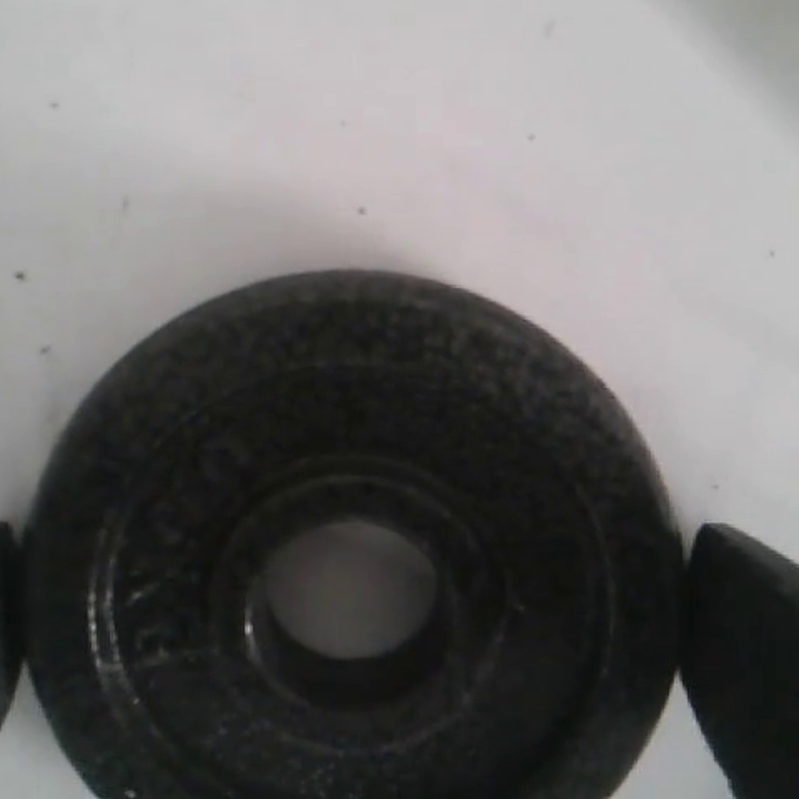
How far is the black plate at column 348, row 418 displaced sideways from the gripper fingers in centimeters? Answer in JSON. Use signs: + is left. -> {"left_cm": 0.1}
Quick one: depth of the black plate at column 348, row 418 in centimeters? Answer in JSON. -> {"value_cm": 10.2}
